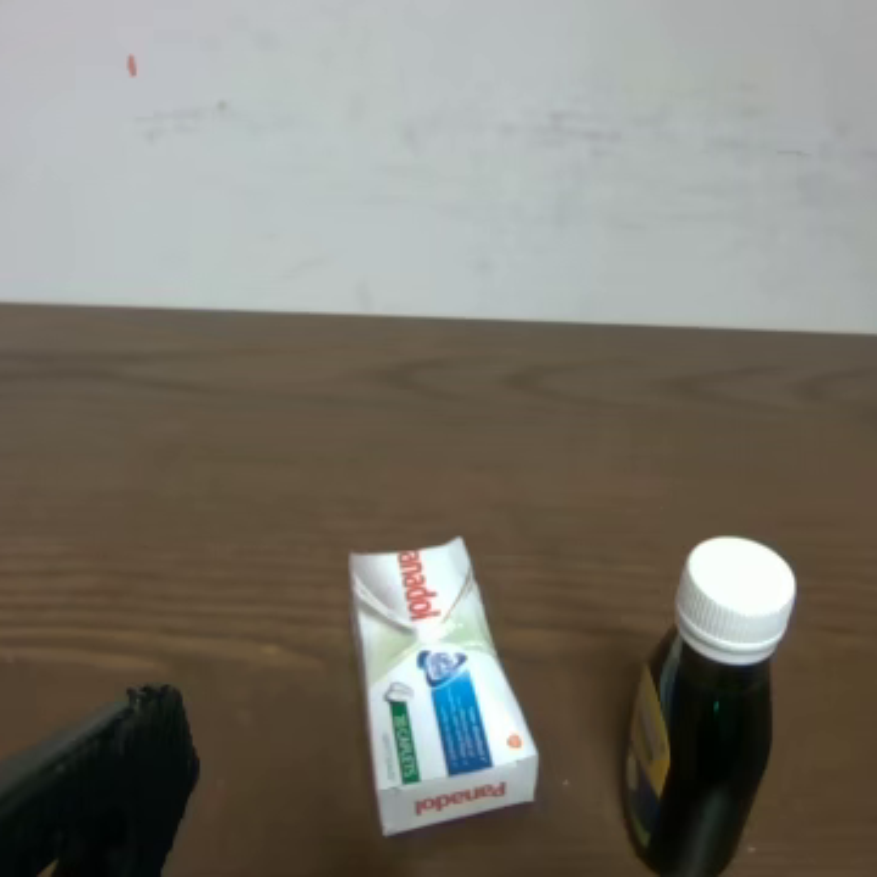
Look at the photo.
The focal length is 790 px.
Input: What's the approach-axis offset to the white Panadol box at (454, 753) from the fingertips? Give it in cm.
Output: 10.8 centimeters.
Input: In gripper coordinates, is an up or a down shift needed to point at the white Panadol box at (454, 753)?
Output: Down.
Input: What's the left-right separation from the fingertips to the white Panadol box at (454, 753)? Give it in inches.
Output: Left: 1.2 inches.
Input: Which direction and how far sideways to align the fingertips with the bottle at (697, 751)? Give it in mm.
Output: Right: 42 millimeters.
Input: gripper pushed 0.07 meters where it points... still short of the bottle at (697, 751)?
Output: Yes.
